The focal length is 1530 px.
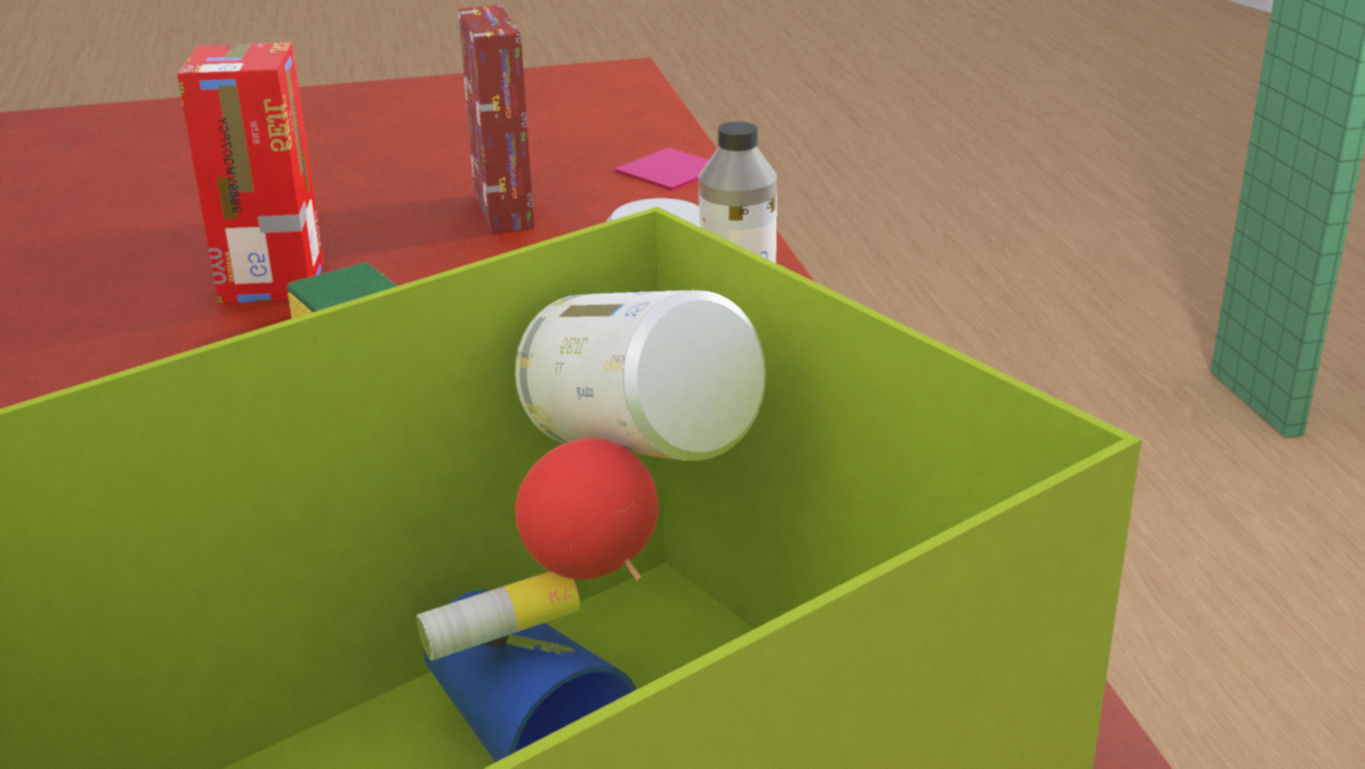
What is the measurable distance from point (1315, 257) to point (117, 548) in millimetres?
1989

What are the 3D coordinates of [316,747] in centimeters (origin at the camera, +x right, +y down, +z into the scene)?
(-17.9, 17.7, 74.8)

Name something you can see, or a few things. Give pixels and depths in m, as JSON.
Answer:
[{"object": "box", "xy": [252, 169], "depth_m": 1.146}]

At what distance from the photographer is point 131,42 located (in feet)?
14.50

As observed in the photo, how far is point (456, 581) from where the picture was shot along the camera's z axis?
78.4 cm

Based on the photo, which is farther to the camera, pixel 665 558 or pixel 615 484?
pixel 665 558

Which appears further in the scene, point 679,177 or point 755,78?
point 755,78

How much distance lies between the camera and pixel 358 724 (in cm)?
76.2

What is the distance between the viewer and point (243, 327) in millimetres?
1160

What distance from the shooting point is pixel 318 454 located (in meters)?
0.70

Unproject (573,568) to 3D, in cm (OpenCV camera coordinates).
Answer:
(-4.7, 7.9, 65.9)

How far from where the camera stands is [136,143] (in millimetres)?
1525

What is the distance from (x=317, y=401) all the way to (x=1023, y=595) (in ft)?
1.07

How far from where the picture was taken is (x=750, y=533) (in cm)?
79.7

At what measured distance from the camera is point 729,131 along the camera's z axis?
1.15 meters

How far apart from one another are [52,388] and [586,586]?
18.50 inches

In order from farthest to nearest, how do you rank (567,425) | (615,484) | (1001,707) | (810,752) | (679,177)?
(679,177) → (567,425) → (615,484) → (1001,707) → (810,752)

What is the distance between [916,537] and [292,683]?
0.31 metres
